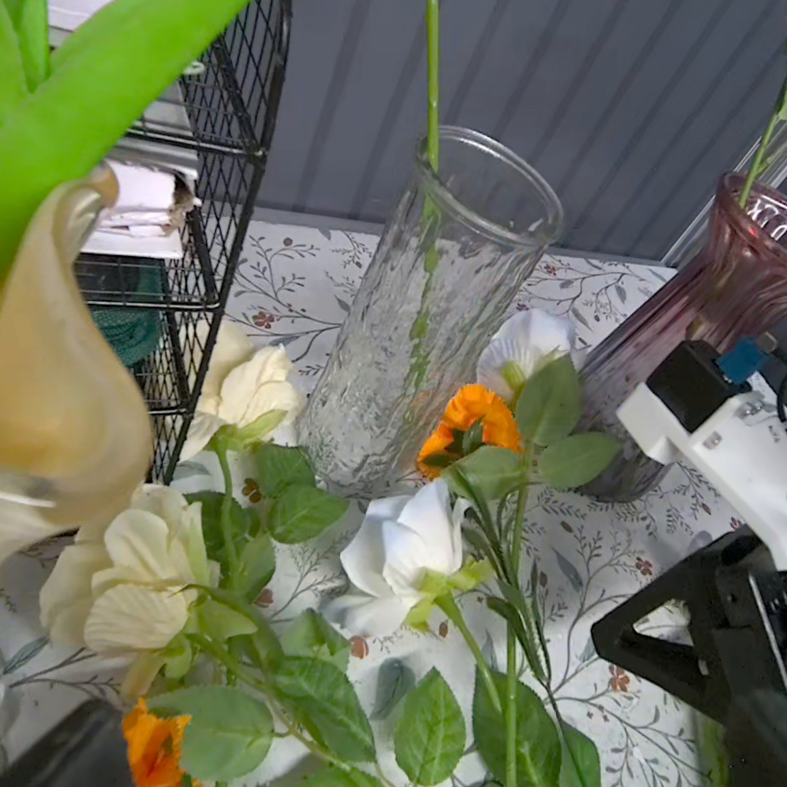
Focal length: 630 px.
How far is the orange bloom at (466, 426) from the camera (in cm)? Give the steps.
True span ≈ 5.4 cm
Edge pixels: (428, 438), (511, 413)
Span in pixels = √((511 - 428)² + (438 - 413)²) = 87 px
Depth = focal length × true span / span in pixels = 630 × 5.4 / 87 = 39.1 cm
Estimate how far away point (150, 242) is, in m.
0.229
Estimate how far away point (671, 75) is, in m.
0.606
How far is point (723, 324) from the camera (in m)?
0.383
